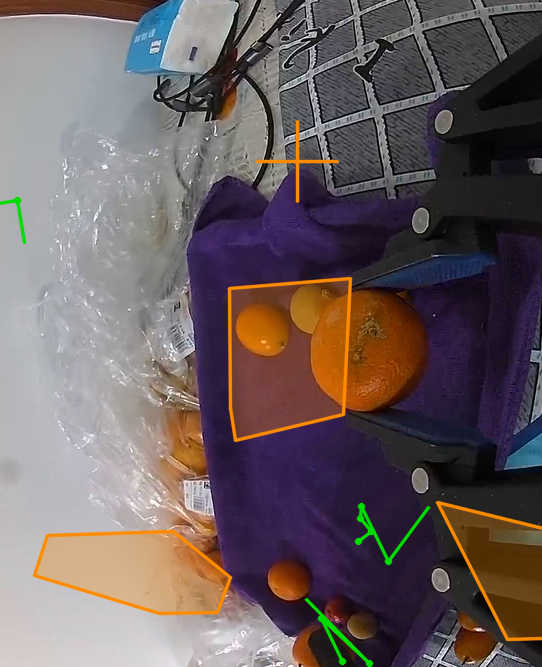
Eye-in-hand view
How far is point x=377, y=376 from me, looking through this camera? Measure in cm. 9.8 cm
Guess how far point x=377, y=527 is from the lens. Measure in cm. 18.8 cm
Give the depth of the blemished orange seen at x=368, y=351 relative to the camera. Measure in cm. 9.9 cm
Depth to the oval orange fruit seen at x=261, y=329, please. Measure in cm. 21.6 cm
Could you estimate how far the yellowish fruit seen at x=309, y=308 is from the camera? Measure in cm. 18.3 cm
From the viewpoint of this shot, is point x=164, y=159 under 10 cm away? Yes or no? No
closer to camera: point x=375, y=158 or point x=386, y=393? Point x=386, y=393
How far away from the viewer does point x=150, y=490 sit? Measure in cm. 33.8 cm
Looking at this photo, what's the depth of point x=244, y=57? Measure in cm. 21.4 cm
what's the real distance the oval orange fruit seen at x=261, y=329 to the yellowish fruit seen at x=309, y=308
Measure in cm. 4.4 cm
